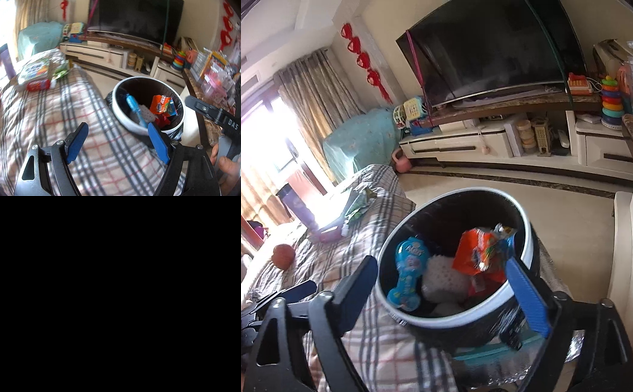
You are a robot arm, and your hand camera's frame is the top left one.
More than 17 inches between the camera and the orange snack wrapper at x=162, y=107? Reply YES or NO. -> NO
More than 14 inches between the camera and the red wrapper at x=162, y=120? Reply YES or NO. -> NO
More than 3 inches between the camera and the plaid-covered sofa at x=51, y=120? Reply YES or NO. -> YES
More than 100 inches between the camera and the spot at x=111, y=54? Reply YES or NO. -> NO
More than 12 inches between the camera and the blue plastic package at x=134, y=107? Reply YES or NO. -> NO
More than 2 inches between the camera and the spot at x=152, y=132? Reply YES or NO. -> YES
